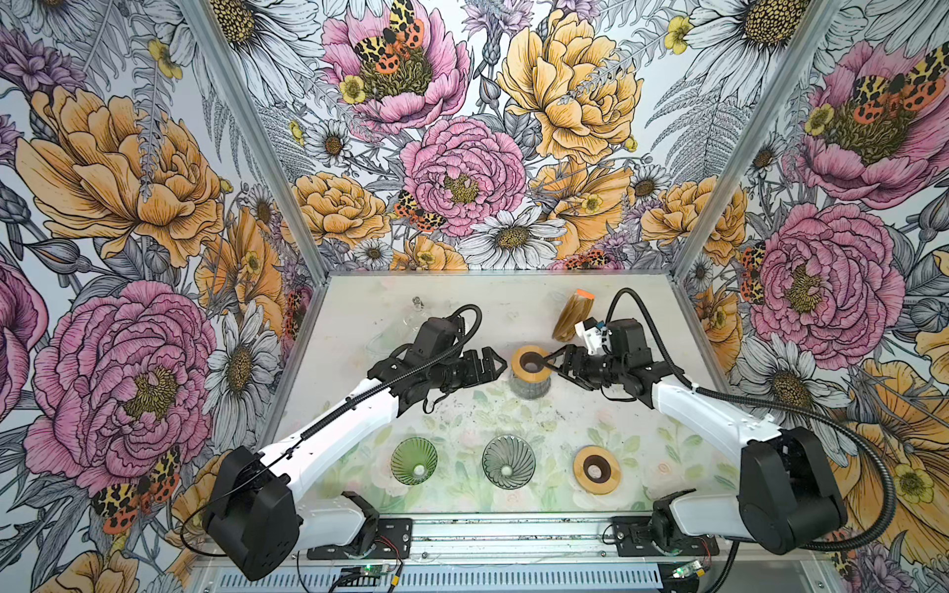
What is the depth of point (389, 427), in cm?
90.8
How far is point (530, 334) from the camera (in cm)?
109.7
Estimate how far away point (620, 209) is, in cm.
111.0
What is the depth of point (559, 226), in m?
1.15
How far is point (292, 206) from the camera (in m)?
1.06
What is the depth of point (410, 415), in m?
0.93
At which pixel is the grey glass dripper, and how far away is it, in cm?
(509, 462), 83.0 cm
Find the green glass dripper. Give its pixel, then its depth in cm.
(414, 460), 81.8 cm
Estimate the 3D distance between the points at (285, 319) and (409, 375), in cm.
71.1
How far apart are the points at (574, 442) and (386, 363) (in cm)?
51.7
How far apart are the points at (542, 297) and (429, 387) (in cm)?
65.5
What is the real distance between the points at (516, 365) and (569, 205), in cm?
51.0
